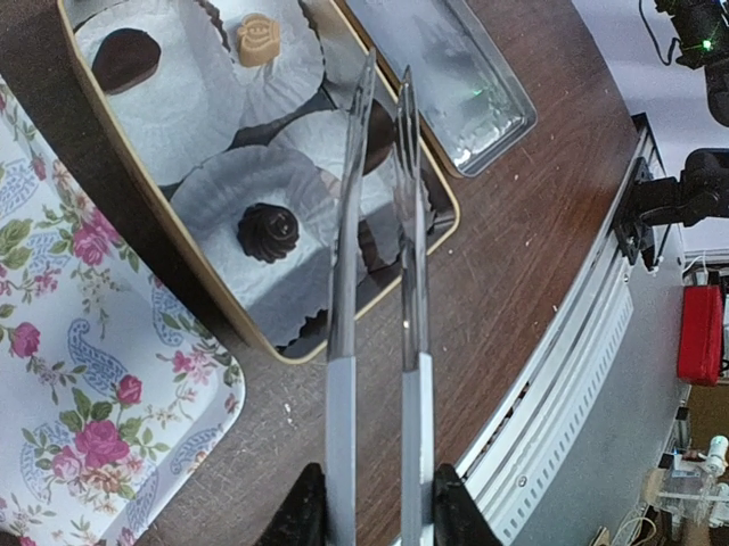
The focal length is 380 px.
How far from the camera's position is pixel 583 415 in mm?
338

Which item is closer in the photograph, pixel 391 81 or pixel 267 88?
pixel 267 88

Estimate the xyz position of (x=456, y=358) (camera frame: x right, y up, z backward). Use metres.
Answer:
(0.054, -0.050, -0.248)

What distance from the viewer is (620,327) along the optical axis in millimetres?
389

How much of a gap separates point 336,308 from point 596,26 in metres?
0.633

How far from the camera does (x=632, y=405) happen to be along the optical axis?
0.417 metres

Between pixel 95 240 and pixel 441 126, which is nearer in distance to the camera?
pixel 95 240

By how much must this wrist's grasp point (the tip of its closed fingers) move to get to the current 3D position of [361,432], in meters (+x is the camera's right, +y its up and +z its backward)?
(-0.009, -0.033, -0.115)

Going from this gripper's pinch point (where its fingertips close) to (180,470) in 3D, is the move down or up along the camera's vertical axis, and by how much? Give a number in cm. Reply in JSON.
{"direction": "down", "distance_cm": 3.0}

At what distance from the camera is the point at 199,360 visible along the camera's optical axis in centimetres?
16.1

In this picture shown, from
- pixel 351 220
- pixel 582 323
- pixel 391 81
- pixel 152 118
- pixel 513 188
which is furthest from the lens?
pixel 582 323

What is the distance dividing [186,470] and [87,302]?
0.280ft

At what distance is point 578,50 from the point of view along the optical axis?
39.6 centimetres

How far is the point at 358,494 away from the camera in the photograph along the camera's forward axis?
0.670 feet

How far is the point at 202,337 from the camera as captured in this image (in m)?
0.151

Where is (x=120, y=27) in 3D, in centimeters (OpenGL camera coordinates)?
(-12.5, 12.5, -13.0)

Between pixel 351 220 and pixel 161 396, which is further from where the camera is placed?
pixel 161 396

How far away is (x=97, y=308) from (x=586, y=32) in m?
0.647

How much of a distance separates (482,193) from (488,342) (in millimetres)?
108

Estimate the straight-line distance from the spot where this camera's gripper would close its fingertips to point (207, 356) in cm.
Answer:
10.4

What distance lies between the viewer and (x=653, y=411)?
472mm

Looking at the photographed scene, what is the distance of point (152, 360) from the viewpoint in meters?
0.149

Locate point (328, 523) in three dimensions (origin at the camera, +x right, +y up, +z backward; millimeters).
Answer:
(-9, -48, -66)

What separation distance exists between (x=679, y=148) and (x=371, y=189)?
65.2cm

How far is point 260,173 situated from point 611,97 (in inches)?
20.76

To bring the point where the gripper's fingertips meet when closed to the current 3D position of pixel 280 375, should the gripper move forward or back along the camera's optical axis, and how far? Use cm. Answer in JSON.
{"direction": "forward", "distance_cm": 9.2}

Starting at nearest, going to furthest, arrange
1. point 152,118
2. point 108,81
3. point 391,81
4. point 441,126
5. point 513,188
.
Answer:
point 108,81 < point 152,118 < point 391,81 < point 441,126 < point 513,188
